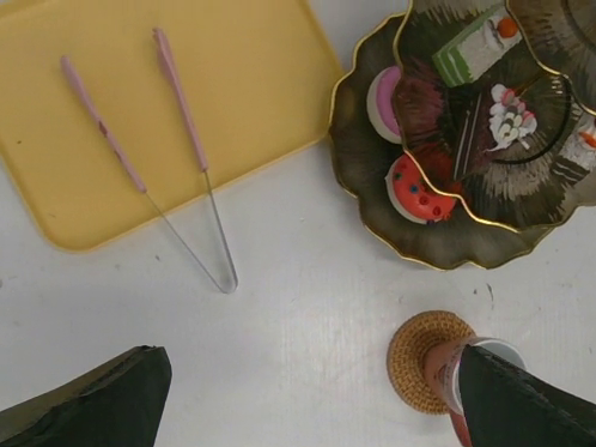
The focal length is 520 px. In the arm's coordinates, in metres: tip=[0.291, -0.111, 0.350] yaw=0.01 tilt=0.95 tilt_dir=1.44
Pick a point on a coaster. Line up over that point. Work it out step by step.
Coaster: pixel (433, 328)
Going straight down, the gripper lands at: (246, 334)
Offset right in the picture ≈ 0.179 m
Offset up in the picture ≈ 0.005 m
Picture right, in the arm's axes = (cos(yaw), sin(yaw)) = (cos(0.01), sin(0.01)) = (1.000, 0.010)
Picture up, in the arm's axes = (-sin(yaw), cos(yaw)) = (-0.010, 1.000)
Move = offset right × picture right + offset up × picture up = 0.179 × (1.000, 0.010) + 0.005 × (-0.010, 1.000) = (0.179, 0.007) m
New position = tip + move = (0.291, -0.111) + (0.179, 0.007) = (0.470, -0.104) m
Length of the move = √(0.179² + 0.007²) = 0.179 m
Lined up before moving (within 0.02 m)? 0.179 ≥ 0.02, so no
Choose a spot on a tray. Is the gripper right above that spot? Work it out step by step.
Tray: pixel (257, 62)
Going straight down, the gripper lands at: (246, 334)
Offset right in the picture ≈ 0.006 m
Offset up in the picture ≈ 0.250 m
Picture right, in the arm's axes = (cos(yaw), sin(yaw)) = (cos(0.01), sin(0.01)) = (1.000, 0.010)
Picture up, in the arm's axes = (-sin(yaw), cos(yaw)) = (-0.010, 1.000)
Move = offset right × picture right + offset up × picture up = 0.006 × (1.000, 0.010) + 0.250 × (-0.010, 1.000) = (0.004, 0.250) m
New position = tip + move = (0.291, -0.111) + (0.004, 0.250) = (0.295, 0.139) m
Length of the move = √(0.004² + 0.250²) = 0.250 m
Lined up (within 0.02 m)? 0.250 ≥ 0.02, so no
